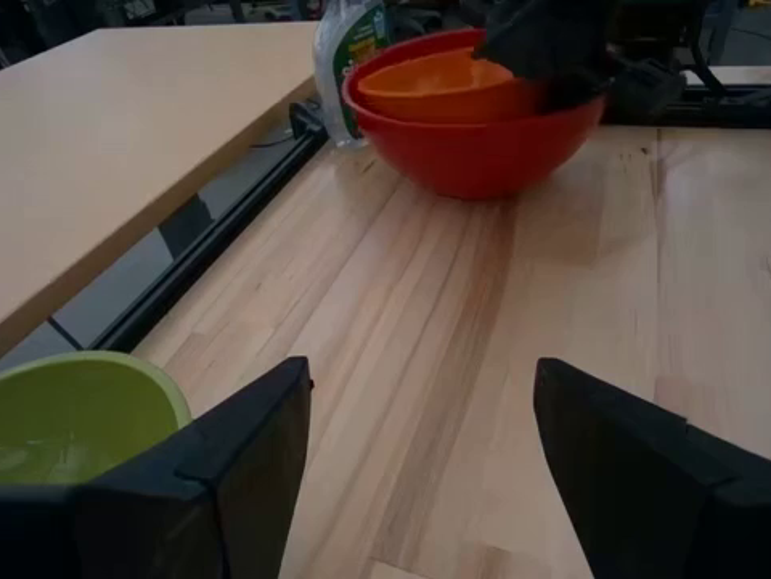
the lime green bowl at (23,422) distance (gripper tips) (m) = 0.306
